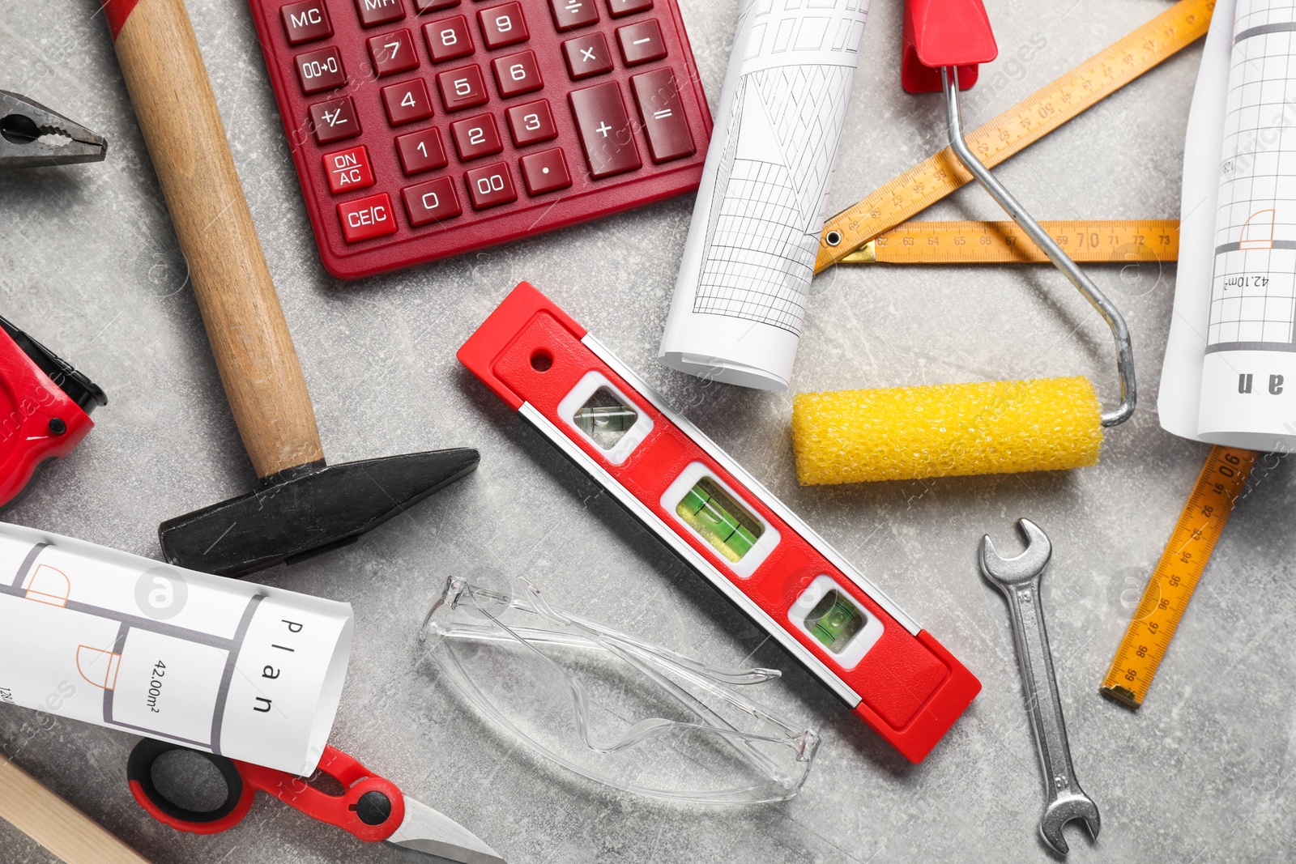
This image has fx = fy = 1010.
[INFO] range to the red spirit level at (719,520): 15.2 in.
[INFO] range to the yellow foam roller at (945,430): 14.7 in.
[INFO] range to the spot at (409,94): 14.7 in.
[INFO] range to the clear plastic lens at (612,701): 15.4 in.
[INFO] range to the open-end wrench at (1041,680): 15.5 in.
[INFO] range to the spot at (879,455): 14.7 in.
